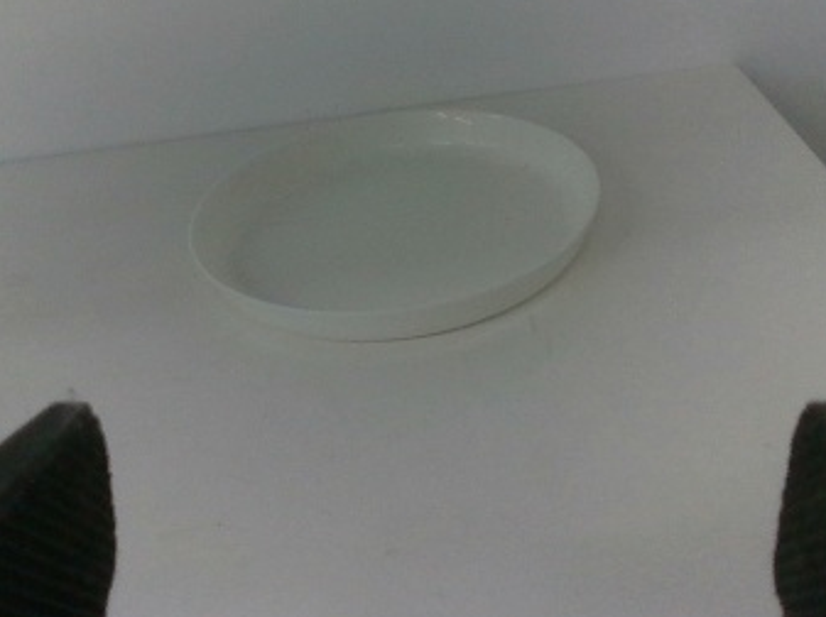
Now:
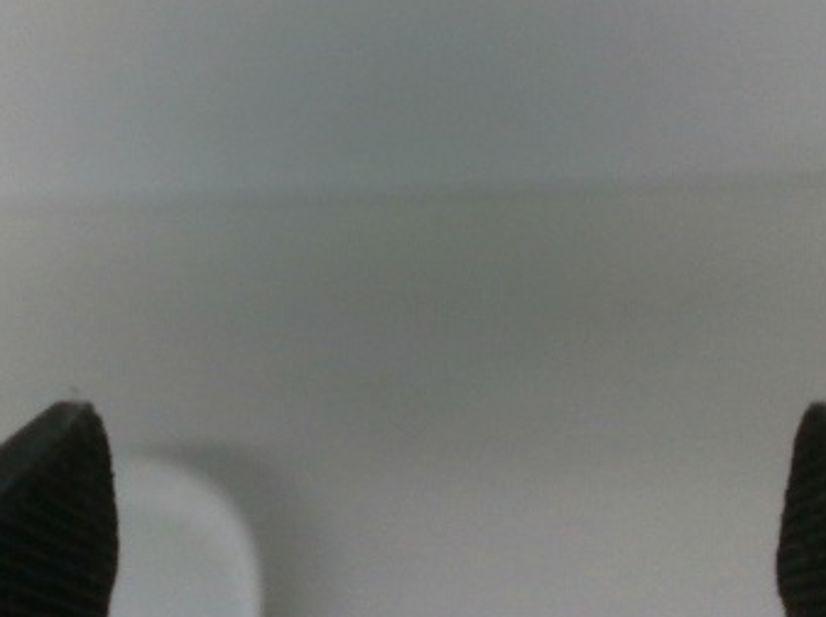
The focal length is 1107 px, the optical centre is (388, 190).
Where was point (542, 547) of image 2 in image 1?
[186, 345]
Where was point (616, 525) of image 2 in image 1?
[265, 319]
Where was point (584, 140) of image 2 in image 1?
[249, 42]
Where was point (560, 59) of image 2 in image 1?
out of view
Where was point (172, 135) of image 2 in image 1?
out of view
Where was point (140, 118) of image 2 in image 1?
out of view
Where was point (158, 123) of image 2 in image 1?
out of view
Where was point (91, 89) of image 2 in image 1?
out of view
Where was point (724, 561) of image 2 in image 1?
[371, 327]
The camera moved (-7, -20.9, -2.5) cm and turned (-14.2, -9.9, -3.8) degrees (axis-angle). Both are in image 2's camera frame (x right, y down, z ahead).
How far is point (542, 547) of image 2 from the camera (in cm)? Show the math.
Match in image 1: (186, 345)
Lens distortion: small
Corrected for the turn = (186, 345) rotated by (14.2, 9.9, 3.8) degrees = (380, 61)
Disparity in y = 61 − 547 = -486 px
Pixels from centre = 61 − 190 = -129 px
Depth = (focal length × move down − pixels from centre × move ahead) ÷ disparity = (1107 × (-20.9) − (-129) × (-2.5)) ÷ (-486) = (-23136.3 − 322.5) ÷ (-486) = -23458.8 ÷ (-486) = 48.3 cm
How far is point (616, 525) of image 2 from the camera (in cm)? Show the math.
Match in image 1: (265, 319)
Lens distortion: small
Corrected for the turn = (265, 319) rotated by (14.2, 9.9, 3.8) degrees = (459, 41)
Disparity in y = 41 − 525 = -484 px
Pixels from centre = 41 − 190 = -149 px
Depth = (focal length × move down − pixels from centre × move ahead) ÷ disparity = (1107 × (-20.9) − (-149) × (-2.5)) ÷ (-484) = (-23136.3 − 372.5) ÷ (-484) = -23508.8 ÷ (-484) = 48.6 cm
